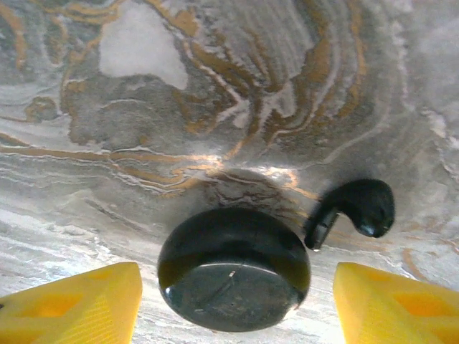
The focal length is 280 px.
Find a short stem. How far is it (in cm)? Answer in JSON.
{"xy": [358, 206], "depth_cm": 8.1}
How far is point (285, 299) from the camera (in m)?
0.083
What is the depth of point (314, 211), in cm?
9.7
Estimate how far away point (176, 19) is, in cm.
6.7
